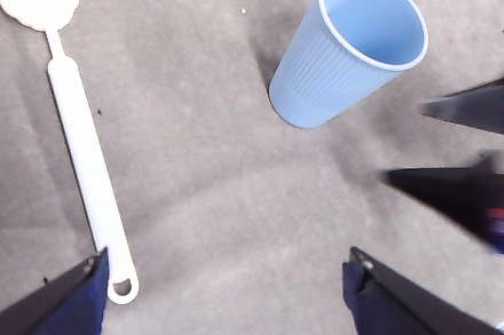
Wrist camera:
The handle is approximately 19 mm in width.
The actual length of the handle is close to 168 mm.
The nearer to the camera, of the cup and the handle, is the handle.
